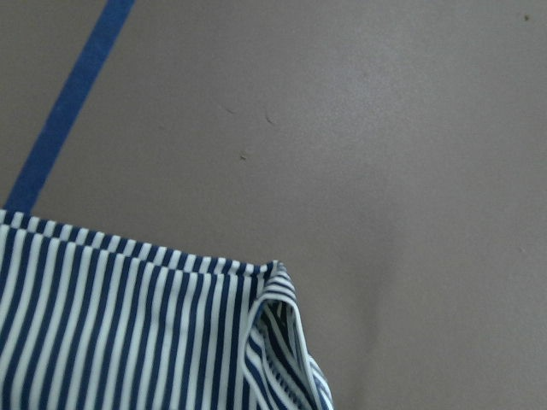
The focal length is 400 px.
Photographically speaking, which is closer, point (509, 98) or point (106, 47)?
point (106, 47)

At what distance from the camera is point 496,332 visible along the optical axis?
199 mm

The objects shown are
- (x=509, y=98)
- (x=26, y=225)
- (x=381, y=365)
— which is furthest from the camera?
(x=509, y=98)

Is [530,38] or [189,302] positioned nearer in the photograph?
[189,302]

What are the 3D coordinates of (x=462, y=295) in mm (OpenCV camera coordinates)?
(94, 45, 196)

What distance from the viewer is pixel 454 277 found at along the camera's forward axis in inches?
7.72

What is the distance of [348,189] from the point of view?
0.19 m

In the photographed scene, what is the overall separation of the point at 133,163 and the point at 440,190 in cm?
14.6

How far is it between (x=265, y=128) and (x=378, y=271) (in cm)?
8.6

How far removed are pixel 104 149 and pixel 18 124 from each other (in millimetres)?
34

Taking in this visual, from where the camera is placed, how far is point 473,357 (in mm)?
195

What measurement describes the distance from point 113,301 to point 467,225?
0.17 meters

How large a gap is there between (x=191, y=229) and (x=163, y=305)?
0.03m

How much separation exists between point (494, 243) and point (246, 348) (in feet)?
0.45

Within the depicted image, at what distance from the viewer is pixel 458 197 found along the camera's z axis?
0.657 feet

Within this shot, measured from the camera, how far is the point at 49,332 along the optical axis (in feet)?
0.49

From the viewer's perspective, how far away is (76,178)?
0.528 ft

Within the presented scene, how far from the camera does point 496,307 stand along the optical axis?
0.20 meters

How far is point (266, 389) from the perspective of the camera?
15.9cm

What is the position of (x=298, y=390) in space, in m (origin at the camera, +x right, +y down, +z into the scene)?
(0.010, 0.075, 0.158)

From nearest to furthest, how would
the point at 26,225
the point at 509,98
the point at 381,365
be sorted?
the point at 26,225, the point at 381,365, the point at 509,98

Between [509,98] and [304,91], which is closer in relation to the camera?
[304,91]

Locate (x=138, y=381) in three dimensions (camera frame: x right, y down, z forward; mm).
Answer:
(-53, 69, 153)
